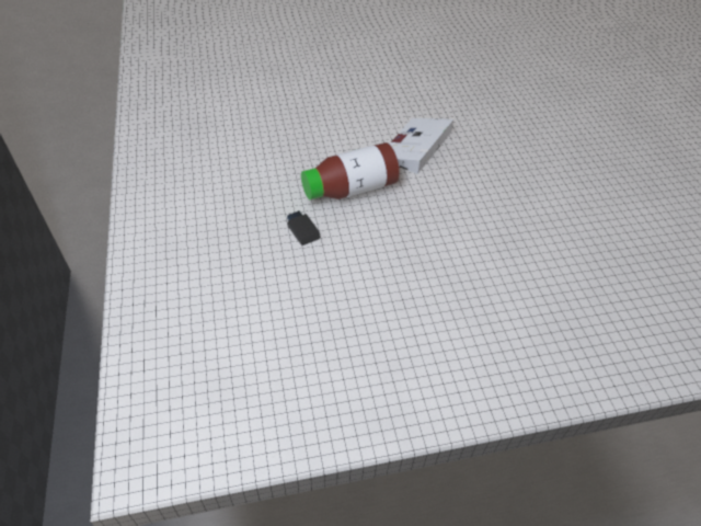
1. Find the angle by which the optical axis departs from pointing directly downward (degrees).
40°
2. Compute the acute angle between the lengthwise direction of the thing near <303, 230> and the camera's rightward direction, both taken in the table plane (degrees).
60°
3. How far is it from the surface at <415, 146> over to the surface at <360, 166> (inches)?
4 inches
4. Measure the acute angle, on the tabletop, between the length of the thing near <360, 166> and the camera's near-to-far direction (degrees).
64°
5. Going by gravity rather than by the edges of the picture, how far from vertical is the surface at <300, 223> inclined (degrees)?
89°
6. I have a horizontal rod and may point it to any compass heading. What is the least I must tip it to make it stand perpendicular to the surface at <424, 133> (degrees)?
69°
